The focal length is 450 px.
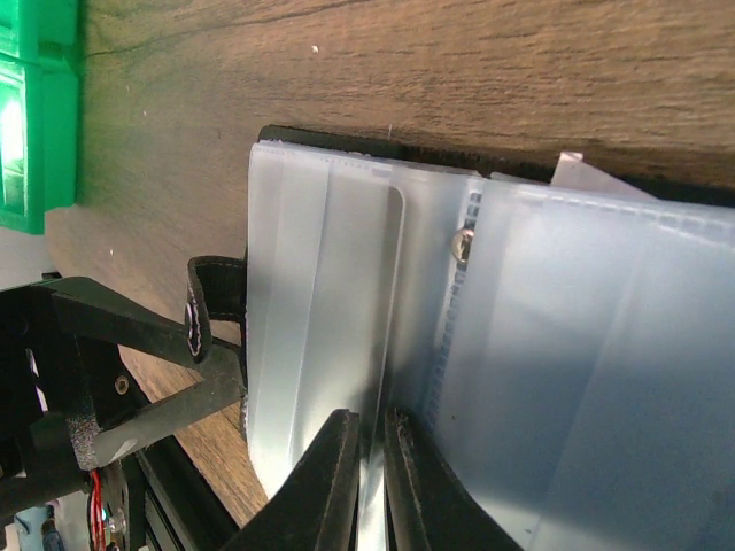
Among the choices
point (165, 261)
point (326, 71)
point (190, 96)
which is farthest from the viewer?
point (165, 261)

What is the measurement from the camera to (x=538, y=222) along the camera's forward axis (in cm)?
6.3

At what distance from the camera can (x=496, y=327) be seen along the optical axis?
69 millimetres

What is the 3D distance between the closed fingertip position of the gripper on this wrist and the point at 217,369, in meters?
0.06

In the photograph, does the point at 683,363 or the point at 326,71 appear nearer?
the point at 683,363

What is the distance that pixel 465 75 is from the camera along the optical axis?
0.265 ft

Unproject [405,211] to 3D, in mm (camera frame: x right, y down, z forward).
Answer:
(7, -11, 80)

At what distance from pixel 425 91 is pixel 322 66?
3.6 centimetres

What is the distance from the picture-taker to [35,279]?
0.55m

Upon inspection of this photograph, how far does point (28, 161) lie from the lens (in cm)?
29.0

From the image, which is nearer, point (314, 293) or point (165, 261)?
point (314, 293)

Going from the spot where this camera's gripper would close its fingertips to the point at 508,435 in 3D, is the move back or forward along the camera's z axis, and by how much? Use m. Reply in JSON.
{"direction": "back", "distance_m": 0.026}

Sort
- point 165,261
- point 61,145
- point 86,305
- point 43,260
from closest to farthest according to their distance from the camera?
point 86,305
point 165,261
point 61,145
point 43,260

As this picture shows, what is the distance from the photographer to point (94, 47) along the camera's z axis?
0.27m

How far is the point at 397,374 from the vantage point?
0.09m

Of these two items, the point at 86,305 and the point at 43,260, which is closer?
the point at 86,305

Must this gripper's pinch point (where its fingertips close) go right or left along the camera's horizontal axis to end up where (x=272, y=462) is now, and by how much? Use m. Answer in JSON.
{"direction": "left", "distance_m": 0.027}

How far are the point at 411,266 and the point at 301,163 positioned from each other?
3.8 centimetres

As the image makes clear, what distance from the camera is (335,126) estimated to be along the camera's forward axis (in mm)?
109

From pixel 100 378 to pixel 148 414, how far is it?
0.03m

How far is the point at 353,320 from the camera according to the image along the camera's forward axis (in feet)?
0.30

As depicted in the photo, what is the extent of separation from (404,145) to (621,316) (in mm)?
55

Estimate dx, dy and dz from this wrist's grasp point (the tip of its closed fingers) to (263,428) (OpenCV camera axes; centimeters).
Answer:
(-3.0, 0.8, 2.8)

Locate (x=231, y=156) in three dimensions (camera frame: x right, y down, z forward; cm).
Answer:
(-4.5, -4.0, 15.1)

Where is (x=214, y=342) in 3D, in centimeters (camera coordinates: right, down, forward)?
(-4.5, 2.0, 13.3)

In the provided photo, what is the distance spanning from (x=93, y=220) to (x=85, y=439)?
0.21m

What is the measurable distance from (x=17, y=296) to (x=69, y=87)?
21.4 centimetres
